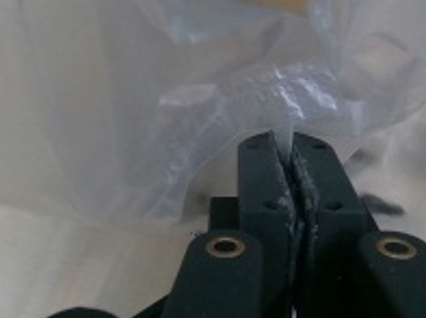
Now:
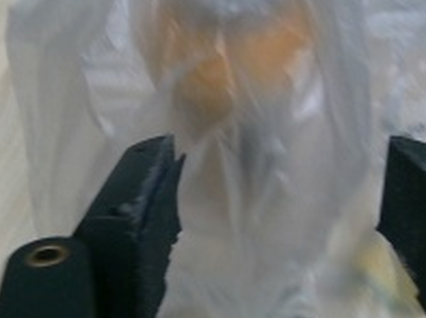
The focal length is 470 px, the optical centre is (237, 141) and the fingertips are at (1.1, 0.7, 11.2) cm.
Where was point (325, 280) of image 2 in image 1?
[410, 148]
